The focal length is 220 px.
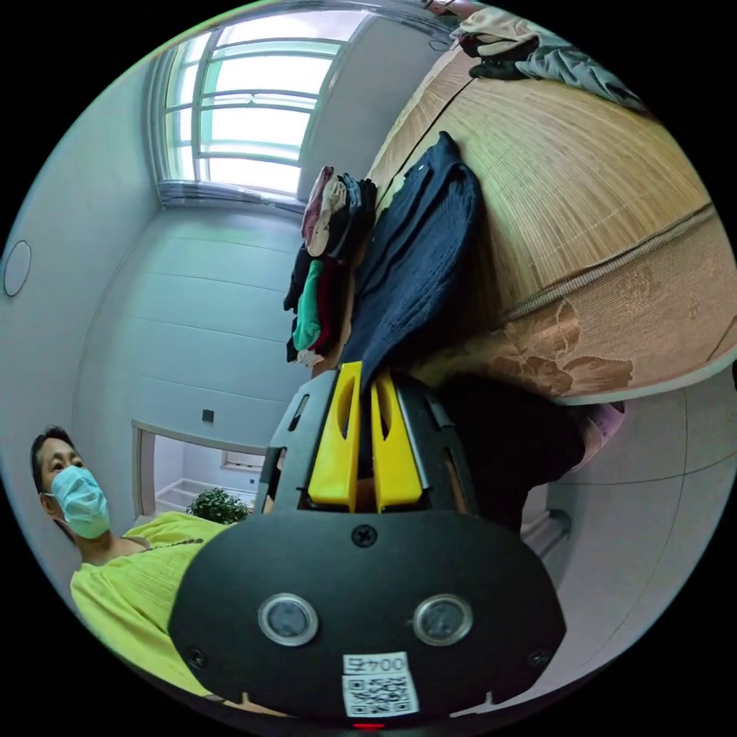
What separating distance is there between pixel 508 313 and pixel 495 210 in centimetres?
13.3

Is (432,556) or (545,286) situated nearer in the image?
(432,556)

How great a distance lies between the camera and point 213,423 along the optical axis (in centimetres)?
142.6

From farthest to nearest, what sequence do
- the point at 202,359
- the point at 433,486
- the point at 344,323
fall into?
1. the point at 202,359
2. the point at 344,323
3. the point at 433,486

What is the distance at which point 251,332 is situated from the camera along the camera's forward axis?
5.478 feet

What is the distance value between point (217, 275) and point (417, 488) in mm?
2370

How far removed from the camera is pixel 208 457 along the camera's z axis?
3480 millimetres

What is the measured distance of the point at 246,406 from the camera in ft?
5.09

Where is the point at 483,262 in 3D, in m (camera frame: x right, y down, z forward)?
(0.121, -0.120, 0.195)

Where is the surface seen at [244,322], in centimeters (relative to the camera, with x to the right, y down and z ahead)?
(-110.7, -45.6, 166.0)

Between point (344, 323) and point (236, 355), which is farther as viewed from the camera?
point (236, 355)

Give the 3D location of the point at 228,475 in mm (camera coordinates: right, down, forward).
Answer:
(-2938, 2063, 3564)

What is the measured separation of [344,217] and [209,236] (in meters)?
2.11

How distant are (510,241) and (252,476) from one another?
15.909 ft

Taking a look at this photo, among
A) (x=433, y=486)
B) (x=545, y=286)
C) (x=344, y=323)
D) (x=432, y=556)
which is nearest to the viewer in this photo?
(x=432, y=556)

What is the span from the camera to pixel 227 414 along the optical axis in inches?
58.41

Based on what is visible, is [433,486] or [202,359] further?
[202,359]

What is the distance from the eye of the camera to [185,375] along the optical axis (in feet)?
4.56

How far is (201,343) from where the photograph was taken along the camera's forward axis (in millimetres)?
1487

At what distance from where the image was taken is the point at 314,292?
2.675 feet

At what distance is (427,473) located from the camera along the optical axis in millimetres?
65

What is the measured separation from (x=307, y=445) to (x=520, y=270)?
213 mm

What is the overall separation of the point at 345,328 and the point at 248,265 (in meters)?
1.73
